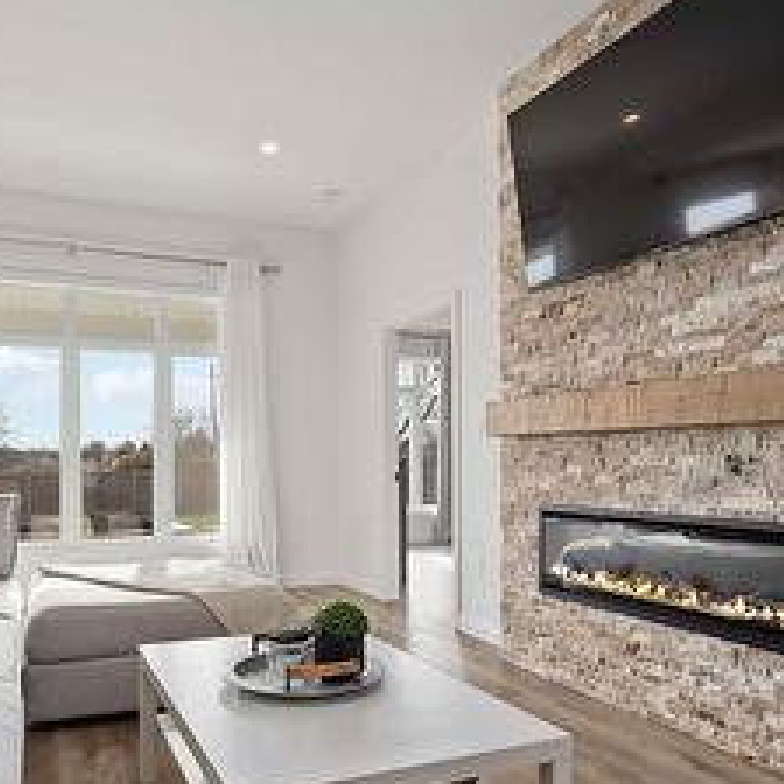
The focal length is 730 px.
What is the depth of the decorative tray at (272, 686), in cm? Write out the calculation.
Edge pixels: (228, 673), (380, 680)
Real span ≈ 35.6 cm
Apparent span = √((380 - 228)² + (680 - 673)²) = 152 px
Depth = focal length × real span / apparent span = 730 × 35.6 / 152 = 171.0 cm
